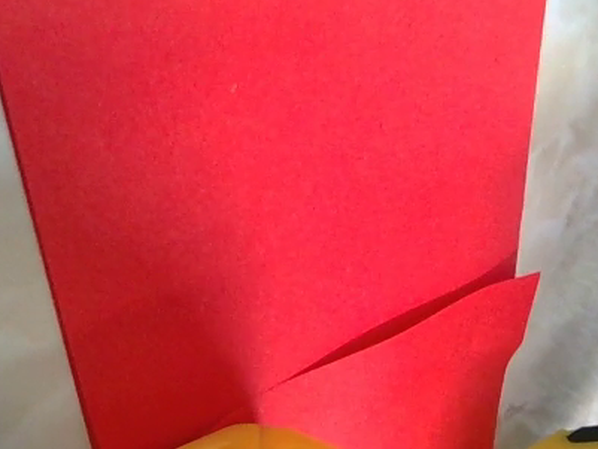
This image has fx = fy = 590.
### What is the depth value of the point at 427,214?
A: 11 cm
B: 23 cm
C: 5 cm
A

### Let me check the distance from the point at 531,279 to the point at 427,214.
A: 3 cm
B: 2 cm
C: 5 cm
C

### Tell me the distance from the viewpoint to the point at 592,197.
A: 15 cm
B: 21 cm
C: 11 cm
A

